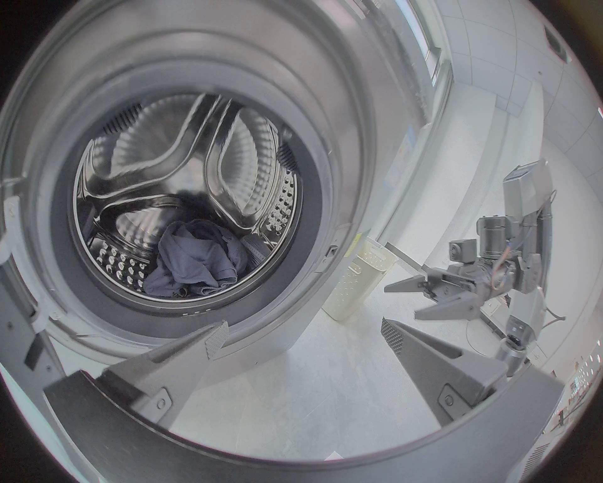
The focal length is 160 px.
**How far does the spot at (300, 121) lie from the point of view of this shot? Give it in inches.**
4.3 inches

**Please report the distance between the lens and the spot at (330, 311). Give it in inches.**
28.9 inches

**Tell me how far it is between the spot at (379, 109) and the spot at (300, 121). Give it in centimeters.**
10.8 centimeters

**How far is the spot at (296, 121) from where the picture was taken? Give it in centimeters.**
10.8 centimeters

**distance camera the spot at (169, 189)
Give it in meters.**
0.286 meters

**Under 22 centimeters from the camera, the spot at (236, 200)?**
no

